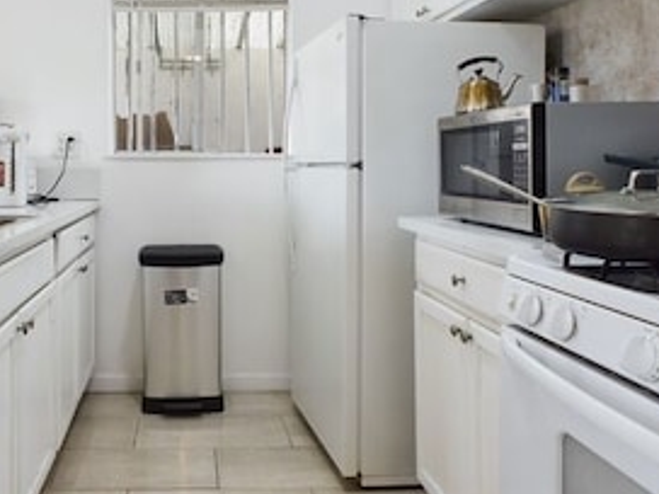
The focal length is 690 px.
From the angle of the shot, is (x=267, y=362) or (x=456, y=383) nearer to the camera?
(x=456, y=383)

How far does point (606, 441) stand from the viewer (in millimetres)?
1064

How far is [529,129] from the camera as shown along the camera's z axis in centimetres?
180

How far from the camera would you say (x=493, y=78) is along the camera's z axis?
2.43 meters

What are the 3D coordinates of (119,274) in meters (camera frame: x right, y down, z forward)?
(-1.03, 0.13, 3.26)

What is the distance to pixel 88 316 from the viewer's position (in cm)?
296

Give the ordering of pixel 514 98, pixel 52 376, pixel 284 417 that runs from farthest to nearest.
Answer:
pixel 284 417, pixel 514 98, pixel 52 376

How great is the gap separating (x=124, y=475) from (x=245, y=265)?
4.07 feet

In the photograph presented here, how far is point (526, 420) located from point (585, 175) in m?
0.58

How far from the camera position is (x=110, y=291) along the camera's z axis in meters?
3.25

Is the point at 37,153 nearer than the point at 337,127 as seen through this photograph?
No

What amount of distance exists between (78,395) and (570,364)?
2.13 m

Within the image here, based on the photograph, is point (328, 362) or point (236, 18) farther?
point (236, 18)

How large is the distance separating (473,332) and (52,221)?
1269 mm

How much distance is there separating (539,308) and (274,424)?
1.91 m

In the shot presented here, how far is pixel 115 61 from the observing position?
3.18 meters

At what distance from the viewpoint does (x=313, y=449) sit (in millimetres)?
2747

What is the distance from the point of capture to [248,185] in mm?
3335

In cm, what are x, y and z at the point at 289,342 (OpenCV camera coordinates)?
(-22, 44, 335)

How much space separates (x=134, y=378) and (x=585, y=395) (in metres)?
2.58

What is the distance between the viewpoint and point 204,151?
334cm

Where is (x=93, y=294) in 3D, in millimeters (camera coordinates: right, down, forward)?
(-1116, 221, 3118)

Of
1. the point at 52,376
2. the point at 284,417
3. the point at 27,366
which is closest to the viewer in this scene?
the point at 27,366
